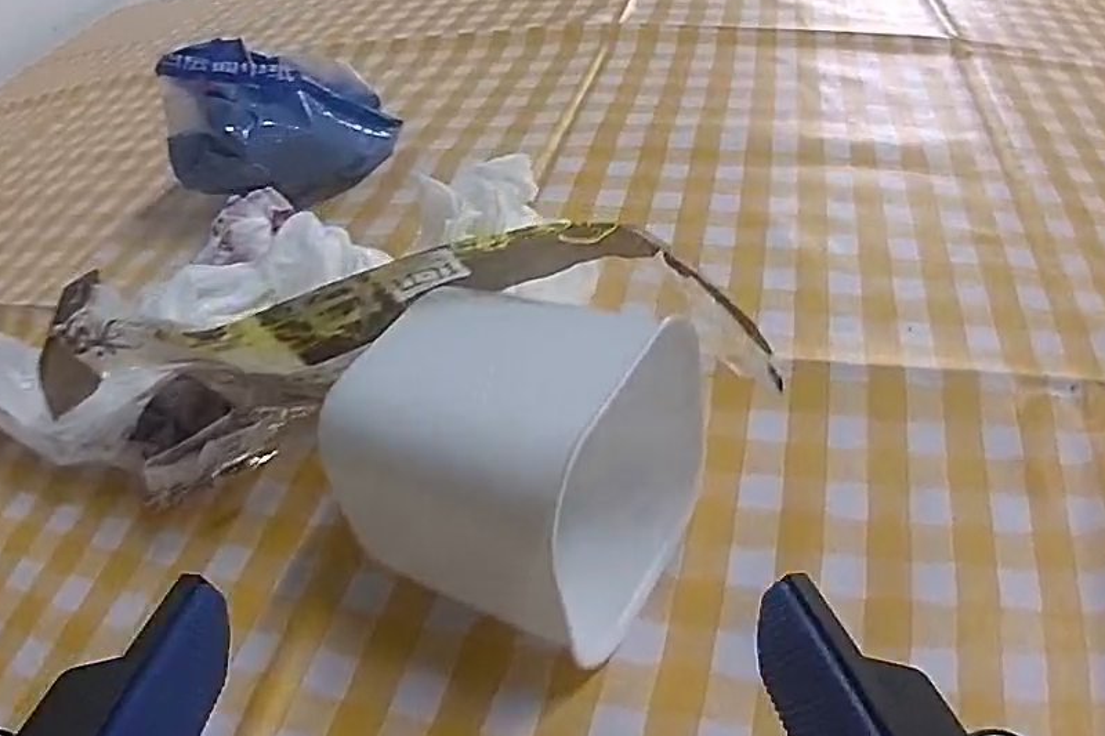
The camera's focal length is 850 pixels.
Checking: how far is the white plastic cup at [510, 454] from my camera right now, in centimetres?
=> 14.6 cm
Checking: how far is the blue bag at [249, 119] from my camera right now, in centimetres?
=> 31.8 cm
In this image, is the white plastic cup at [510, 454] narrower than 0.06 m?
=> Nope
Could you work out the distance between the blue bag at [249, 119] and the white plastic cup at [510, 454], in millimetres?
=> 230 mm
